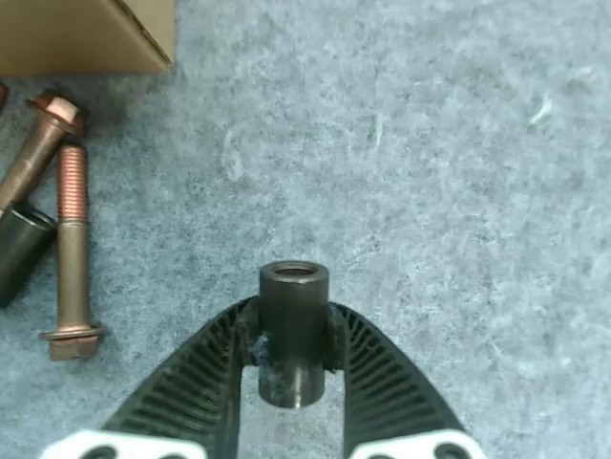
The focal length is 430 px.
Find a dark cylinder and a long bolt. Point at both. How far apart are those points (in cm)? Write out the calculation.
Dark cylinder: pixel (293, 287), depth ≈ 10.9 cm
Long bolt: pixel (74, 339), depth ≈ 14.5 cm
Gap in the image plane ≈ 7.9 cm
Depth gap = 14.5 − 10.9 = 3.6 cm
Distance = √(gap in the image plane² + depth gap²) = √(7.9² + 3.6²) = 8.7 cm
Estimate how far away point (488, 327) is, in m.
0.151
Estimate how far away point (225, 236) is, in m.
0.157
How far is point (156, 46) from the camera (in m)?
0.144
